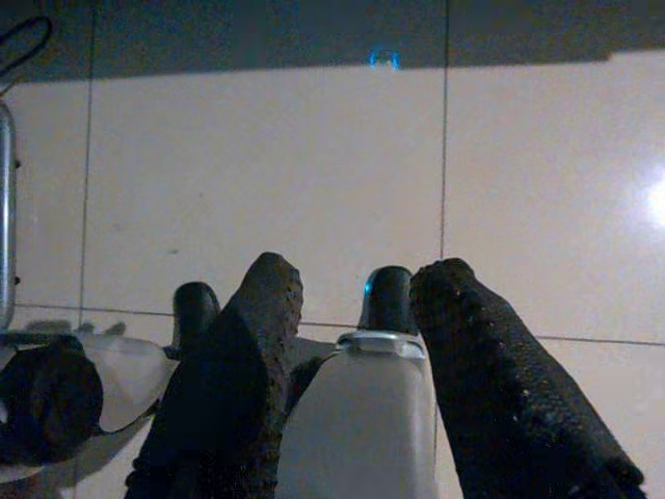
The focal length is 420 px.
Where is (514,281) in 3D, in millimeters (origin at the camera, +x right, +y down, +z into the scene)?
(249, 51, 571)

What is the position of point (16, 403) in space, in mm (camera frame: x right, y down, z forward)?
(-220, 111, 285)

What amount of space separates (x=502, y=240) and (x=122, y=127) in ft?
2.017

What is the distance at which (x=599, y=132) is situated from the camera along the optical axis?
1.818 ft

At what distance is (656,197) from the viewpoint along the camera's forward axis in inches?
21.27

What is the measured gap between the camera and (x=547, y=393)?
6.1 centimetres

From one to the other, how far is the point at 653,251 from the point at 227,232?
1.933ft

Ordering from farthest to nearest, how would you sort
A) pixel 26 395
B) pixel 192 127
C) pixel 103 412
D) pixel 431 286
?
pixel 192 127
pixel 103 412
pixel 26 395
pixel 431 286

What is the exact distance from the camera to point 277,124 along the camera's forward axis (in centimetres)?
62.6

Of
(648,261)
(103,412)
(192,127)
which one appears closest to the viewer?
(103,412)

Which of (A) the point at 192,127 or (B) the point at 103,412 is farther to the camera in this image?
(A) the point at 192,127

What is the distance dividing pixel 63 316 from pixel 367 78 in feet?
2.056

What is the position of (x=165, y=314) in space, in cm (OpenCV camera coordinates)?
(-26.8, 11.2, 65.7)

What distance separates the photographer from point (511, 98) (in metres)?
0.573

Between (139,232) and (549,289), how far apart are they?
2.033ft

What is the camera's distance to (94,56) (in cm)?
68.3

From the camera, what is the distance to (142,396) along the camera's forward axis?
15.90 inches

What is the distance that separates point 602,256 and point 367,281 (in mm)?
316

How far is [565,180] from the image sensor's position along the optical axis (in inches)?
22.03

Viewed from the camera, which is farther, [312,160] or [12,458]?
[312,160]

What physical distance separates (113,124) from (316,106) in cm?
33.9

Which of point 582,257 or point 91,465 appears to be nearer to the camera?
point 582,257

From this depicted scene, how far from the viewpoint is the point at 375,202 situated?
59.9cm
